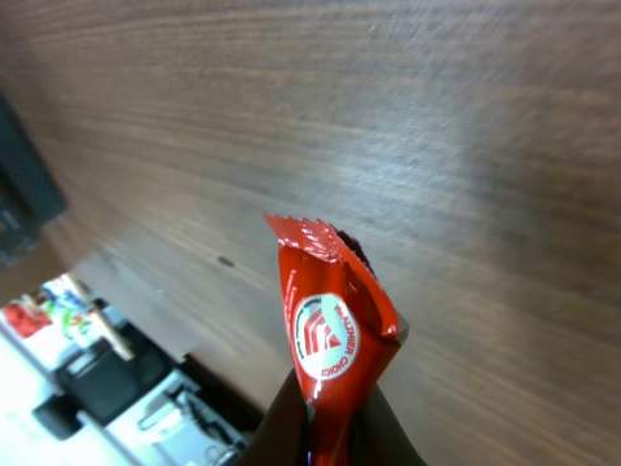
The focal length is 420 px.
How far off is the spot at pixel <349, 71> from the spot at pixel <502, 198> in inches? 1.9 inches
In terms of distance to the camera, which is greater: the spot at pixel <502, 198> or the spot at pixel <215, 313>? the spot at pixel <215, 313>
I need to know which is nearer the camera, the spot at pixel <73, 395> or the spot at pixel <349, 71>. the spot at pixel <349, 71>
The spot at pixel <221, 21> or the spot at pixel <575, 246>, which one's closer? the spot at pixel <575, 246>
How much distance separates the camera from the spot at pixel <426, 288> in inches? 5.1 inches
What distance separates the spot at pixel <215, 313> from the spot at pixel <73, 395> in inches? 98.9 inches
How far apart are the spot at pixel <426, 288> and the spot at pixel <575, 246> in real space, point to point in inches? 1.9 inches
